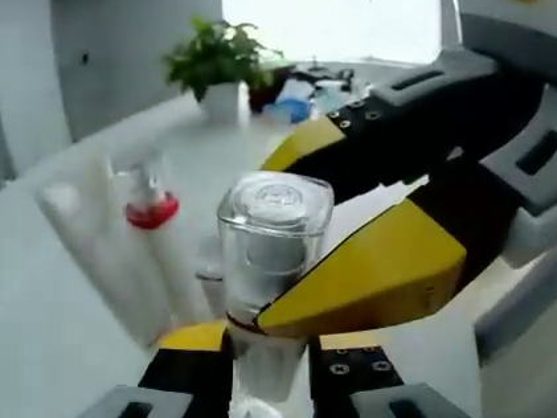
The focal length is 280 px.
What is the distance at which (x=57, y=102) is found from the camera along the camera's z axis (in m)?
1.886

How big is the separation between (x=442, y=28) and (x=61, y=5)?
3801mm

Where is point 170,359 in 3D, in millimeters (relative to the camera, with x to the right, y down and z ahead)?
(-34, 48, 75)

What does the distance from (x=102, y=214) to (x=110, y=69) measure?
2914mm

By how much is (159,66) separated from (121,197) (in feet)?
8.351

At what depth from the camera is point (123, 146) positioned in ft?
2.492

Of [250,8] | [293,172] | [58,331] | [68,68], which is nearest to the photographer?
[293,172]

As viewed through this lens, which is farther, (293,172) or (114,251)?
(114,251)

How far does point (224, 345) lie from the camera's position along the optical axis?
9.1cm

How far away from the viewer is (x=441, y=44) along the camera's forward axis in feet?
5.378

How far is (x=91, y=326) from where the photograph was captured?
0.778 feet

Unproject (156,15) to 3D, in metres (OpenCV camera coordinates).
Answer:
(-1.052, -1.719, 1.875)

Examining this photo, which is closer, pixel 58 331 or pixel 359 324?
pixel 359 324

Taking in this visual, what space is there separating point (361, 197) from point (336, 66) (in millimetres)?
1855

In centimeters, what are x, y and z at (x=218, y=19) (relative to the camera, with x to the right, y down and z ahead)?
(-46.4, -154.8, 187.4)

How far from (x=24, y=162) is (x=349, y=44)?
288.0cm

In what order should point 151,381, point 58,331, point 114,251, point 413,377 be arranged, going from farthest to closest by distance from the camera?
1. point 58,331
2. point 413,377
3. point 114,251
4. point 151,381

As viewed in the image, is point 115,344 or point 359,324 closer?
point 359,324

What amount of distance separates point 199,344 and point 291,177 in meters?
0.064

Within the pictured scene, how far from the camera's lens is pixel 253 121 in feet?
2.844

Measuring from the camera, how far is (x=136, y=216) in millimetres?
185

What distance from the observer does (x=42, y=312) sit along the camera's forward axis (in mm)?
239

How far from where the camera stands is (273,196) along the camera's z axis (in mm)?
71
